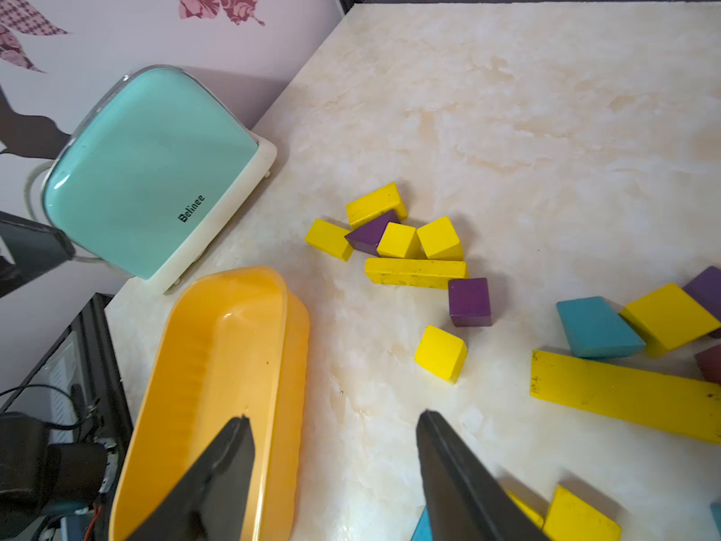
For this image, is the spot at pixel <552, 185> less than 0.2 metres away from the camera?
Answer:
No
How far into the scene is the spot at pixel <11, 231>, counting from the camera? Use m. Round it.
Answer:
Roughly 0.14 metres from the viewpoint.
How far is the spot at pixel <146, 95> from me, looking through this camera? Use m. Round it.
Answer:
About 0.32 metres from the camera.
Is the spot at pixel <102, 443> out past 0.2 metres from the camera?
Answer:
Yes
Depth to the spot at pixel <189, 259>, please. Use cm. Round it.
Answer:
Roughly 42 centimetres.
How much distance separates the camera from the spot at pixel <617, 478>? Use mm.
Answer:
The spot at pixel <617, 478> sits about 204 millimetres away.
